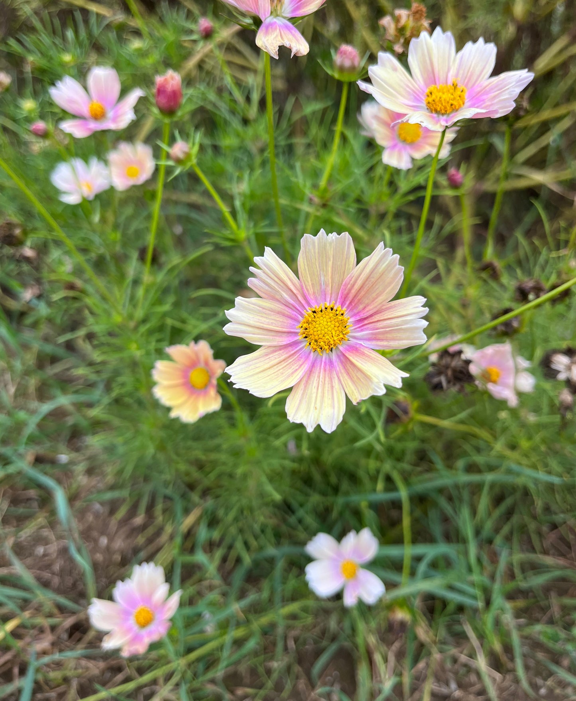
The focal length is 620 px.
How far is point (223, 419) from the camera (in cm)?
35.7
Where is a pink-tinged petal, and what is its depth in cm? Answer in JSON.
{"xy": [270, 368], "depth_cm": 22.1}
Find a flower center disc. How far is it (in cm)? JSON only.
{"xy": [324, 327], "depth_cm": 22.7}
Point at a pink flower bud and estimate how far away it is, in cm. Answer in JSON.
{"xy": [169, 92], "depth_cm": 23.9}
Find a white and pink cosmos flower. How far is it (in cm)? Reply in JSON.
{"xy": [324, 329], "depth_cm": 22.7}
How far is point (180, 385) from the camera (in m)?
0.298
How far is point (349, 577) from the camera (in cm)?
31.8
